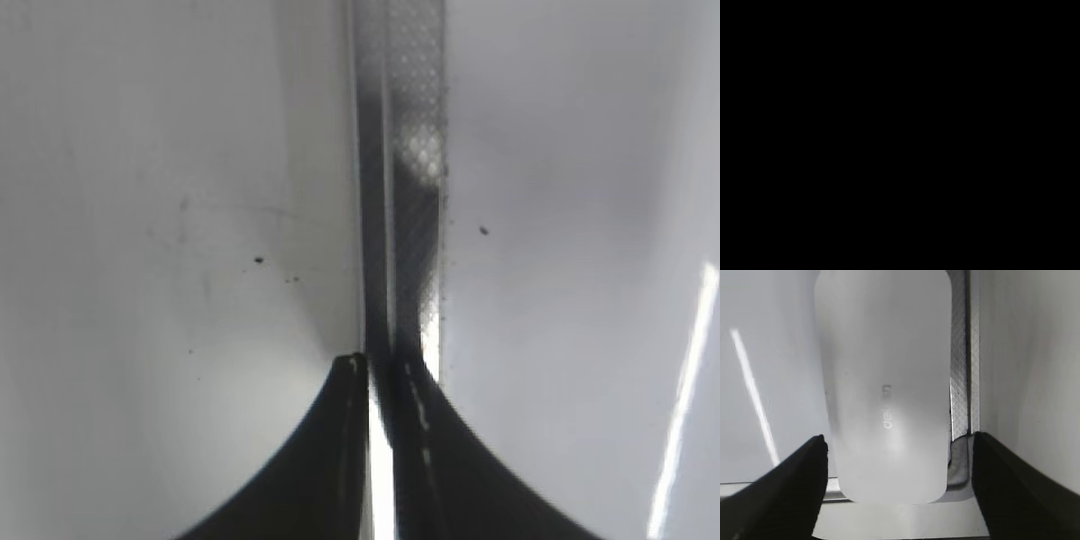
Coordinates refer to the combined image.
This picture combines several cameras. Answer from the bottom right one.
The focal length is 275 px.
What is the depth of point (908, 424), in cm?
14.1
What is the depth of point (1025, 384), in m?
0.176
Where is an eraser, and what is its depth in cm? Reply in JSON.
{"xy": [883, 382], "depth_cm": 13.5}
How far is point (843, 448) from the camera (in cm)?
15.0
